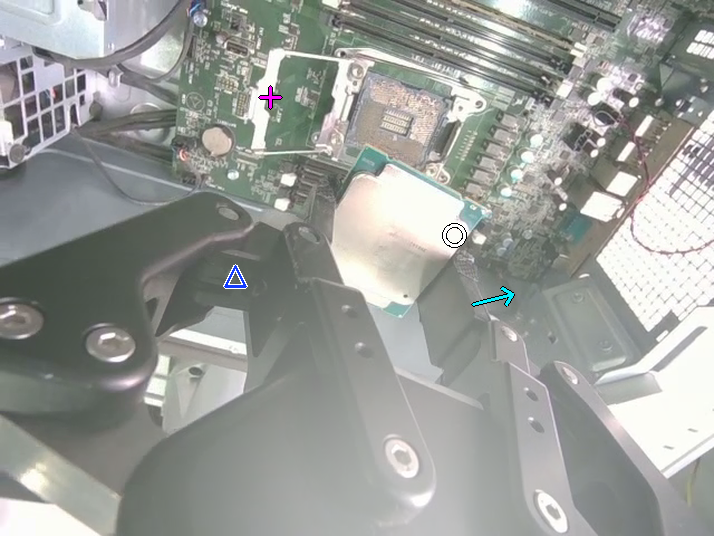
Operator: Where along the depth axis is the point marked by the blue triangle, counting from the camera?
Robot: It's 4.2 in away.
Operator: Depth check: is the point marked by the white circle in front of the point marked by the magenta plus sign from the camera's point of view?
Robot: yes
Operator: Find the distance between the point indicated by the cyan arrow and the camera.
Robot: Somewhere near 13.7 in.
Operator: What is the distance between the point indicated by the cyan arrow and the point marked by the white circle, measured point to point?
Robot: I'd say 8.7 in.
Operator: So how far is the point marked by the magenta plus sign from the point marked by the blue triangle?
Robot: Roughly 8.6 in in a straight line.
